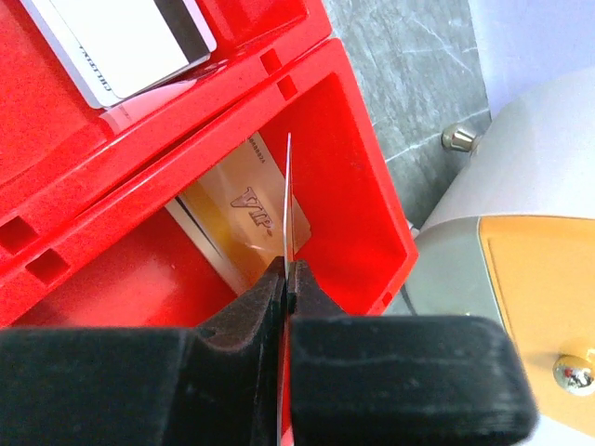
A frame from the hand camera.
depth order the white card at [122, 42] vs the gold card at [244, 209] - farther: The gold card
depth of the surface at [520, 256]: 19.5 cm
measured depth of the surface at [130, 75]: 14.8 cm
